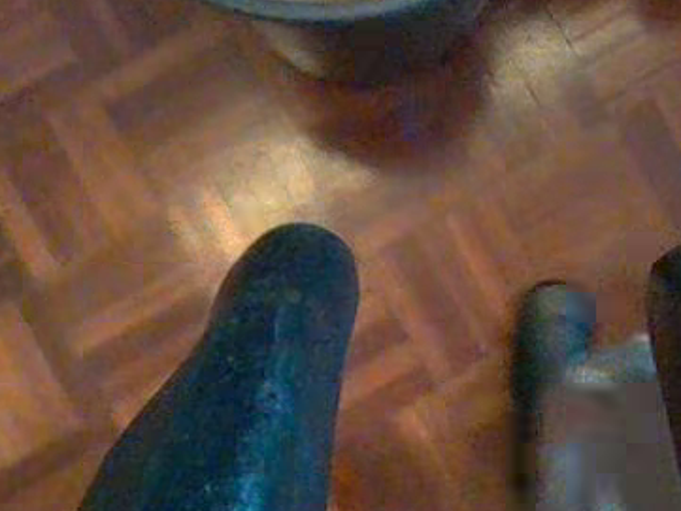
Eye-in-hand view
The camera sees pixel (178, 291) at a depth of 660 mm.
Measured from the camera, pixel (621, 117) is 623 mm away.
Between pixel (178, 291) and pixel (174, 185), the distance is 88 mm.
